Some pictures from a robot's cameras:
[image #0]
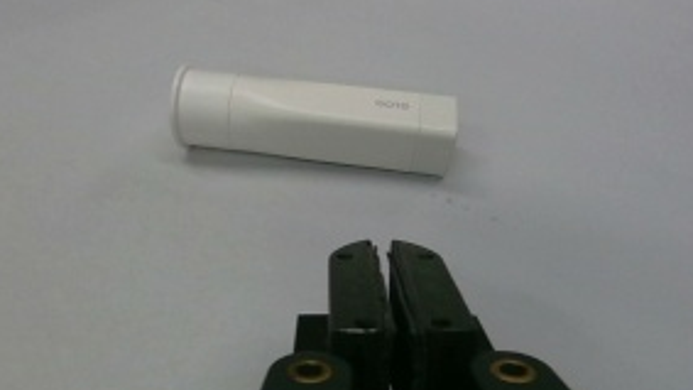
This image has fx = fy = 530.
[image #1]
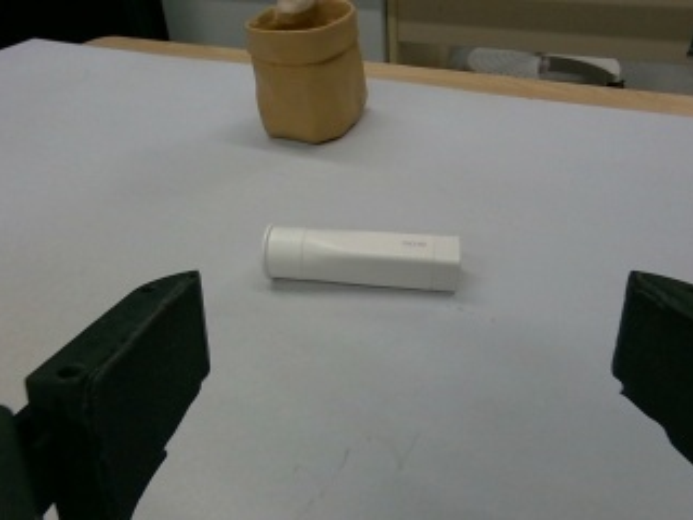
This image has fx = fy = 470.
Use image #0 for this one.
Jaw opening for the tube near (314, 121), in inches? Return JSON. {"answer_in": 1.0}
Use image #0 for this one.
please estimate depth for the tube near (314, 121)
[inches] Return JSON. {"answer_in": 6.5}
